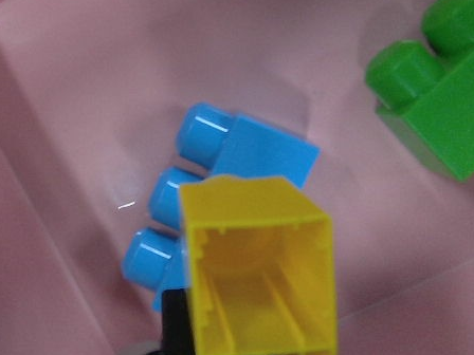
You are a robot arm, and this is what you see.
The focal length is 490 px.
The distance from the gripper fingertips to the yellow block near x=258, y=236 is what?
About 3.6 cm
